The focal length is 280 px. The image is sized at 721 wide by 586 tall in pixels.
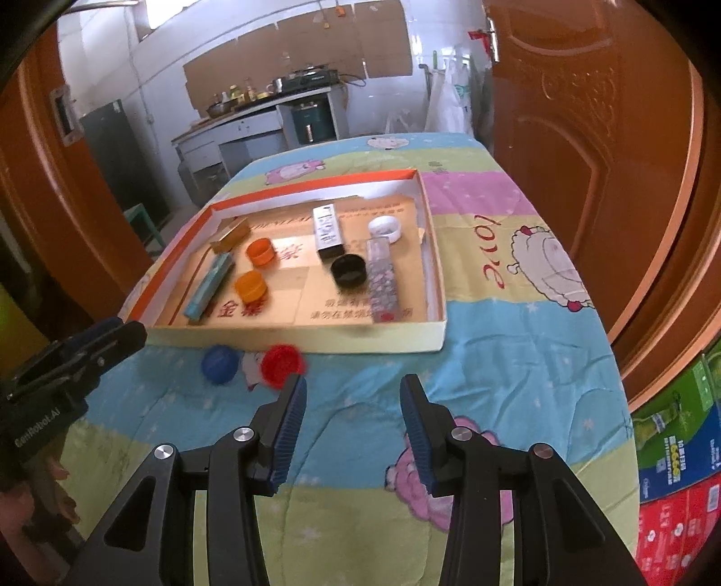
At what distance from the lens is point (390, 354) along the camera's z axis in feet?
0.595

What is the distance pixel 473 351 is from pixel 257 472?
152mm

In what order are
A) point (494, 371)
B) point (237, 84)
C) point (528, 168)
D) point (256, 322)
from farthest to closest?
point (237, 84)
point (528, 168)
point (256, 322)
point (494, 371)

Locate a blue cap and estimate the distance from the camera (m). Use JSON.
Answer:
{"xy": [220, 364], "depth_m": 0.187}

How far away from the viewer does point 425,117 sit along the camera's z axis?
1583mm

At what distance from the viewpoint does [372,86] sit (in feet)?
4.900

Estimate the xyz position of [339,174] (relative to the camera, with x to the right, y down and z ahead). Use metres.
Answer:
(-0.025, -0.213, 0.405)

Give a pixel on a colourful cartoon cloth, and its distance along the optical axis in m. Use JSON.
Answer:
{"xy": [518, 315], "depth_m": 0.184}

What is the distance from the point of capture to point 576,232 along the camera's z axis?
474 millimetres

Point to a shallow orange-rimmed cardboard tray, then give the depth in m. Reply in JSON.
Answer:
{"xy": [433, 252], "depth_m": 0.203}

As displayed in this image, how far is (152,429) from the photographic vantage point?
170 mm

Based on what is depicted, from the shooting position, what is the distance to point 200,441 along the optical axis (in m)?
0.161

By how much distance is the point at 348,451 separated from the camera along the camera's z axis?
0.146 metres

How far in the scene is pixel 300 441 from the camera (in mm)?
153

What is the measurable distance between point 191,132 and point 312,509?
6.955 feet

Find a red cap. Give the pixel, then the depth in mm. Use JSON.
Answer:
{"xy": [282, 360], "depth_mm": 183}

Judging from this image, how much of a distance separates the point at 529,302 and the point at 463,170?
0.267 m

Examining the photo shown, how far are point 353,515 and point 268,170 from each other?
58.3 cm

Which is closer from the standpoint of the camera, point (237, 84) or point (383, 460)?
point (383, 460)

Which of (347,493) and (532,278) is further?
(532,278)

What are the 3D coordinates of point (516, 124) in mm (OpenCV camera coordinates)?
(506, -581, 624)
